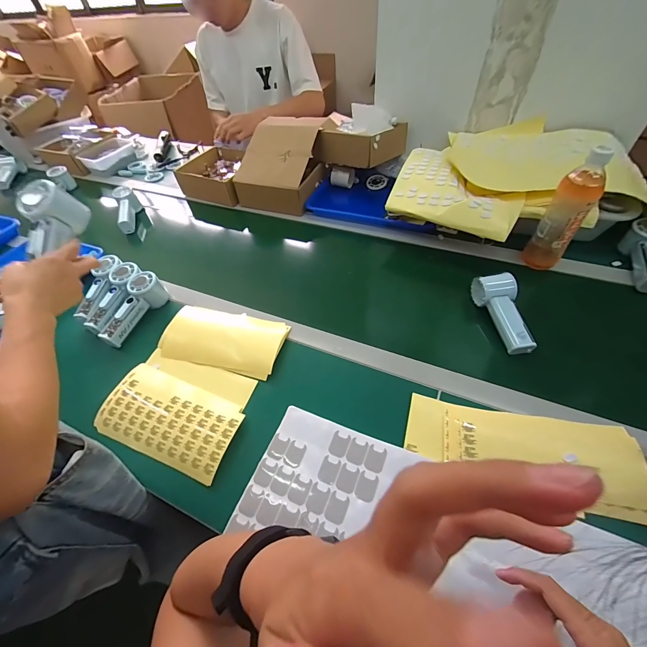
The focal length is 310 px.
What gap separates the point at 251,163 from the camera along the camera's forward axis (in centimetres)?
79.4

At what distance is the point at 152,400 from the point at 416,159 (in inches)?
28.14

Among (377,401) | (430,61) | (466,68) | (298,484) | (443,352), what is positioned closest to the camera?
(298,484)

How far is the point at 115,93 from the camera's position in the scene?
1.533 meters

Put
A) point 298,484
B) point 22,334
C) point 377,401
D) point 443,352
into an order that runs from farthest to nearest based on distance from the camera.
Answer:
1. point 443,352
2. point 377,401
3. point 298,484
4. point 22,334

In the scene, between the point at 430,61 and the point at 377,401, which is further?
the point at 430,61

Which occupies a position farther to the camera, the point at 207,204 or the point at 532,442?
the point at 207,204

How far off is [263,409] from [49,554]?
281 millimetres

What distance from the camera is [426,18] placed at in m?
0.753

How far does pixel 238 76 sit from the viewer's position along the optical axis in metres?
1.093

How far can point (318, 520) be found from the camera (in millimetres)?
383

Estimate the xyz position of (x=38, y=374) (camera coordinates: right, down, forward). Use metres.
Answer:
(-0.271, 0.049, 0.291)

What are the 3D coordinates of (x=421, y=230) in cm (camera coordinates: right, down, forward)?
(23.0, -21.8, 71.6)

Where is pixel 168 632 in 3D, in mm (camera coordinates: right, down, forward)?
(-127, 253, 252)

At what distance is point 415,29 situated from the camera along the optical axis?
0.785 meters

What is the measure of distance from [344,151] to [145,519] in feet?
2.772

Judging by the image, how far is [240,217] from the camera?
88.7 centimetres

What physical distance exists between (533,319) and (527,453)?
49.1 cm

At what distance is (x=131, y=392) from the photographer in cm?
50.4

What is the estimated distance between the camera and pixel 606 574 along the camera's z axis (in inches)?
13.72

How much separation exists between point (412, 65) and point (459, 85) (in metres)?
0.179

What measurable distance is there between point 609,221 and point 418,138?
21.74 inches

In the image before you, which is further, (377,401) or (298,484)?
(377,401)
